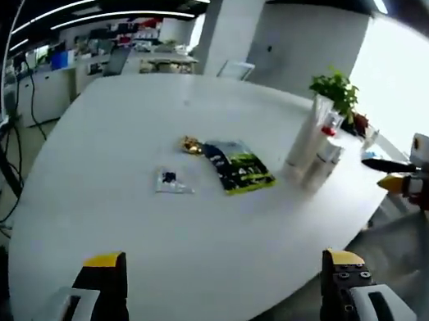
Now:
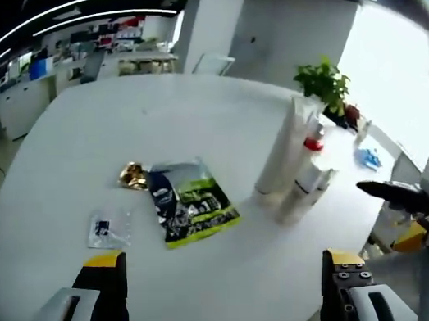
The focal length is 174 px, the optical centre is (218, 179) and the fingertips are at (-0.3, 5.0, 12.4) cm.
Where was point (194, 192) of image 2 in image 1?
[241, 160]
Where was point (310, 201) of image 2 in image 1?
[326, 171]
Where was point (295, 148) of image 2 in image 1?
[316, 130]
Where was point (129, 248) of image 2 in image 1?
[193, 194]
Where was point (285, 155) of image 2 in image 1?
[310, 135]
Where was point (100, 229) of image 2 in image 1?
[167, 178]
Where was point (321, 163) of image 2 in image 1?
[334, 142]
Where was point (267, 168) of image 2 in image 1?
[297, 144]
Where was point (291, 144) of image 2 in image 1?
[313, 127]
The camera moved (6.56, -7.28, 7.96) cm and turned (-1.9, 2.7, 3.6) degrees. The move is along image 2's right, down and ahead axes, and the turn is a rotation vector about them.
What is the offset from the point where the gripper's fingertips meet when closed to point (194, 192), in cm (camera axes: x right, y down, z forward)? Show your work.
Same point in image 1: (241, 160)
Lens distortion: small
Corrected for the turn = (241, 160) rotated by (1.9, -2.7, -3.6) degrees = (231, 153)
Disparity in y = 153 - 192 = -39 px
Pixels from centre = 153 - 179 = -26 px
Depth = (focal length × move down - pixels from centre × move ahead) / disparity = (174 × (-7.28) - (-26) × 7.96) / (-39) = (-1266.72 - (-206.96)) / (-39) = -1059.76 / (-39) = 27.2 cm
Right of the camera = (x - centre x) × depth / focal length = (194 - 218) × 27.2 / 174 = -3.8 cm
Down from the camera = (y - centre y) × depth / focal length = (192 - 179) × 27.2 / 174 = 2.0 cm
From the fingertips = (right, down, depth) - fingertips = (-3.8, 2.0, 27.2) - (-0.3, 5.0, 12.4) = (-3.5, -3.0, 14.8) cm
Is that point where the fingertips would close? no
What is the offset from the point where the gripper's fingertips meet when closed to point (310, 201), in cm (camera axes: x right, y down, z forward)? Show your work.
Same point in image 1: (326, 171)
Lens distortion: too large to triangulate
Depth ≈ 23.7 cm
Right of the camera ≈ 13.9 cm
Down from the camera ≈ 3.3 cm
From the fingertips = (right, down, depth) - fingertips = (13.9, 3.3, 23.7) - (-0.3, 5.0, 12.4) = (14.2, -1.7, 11.3) cm
Is that point where the fingertips would close? no
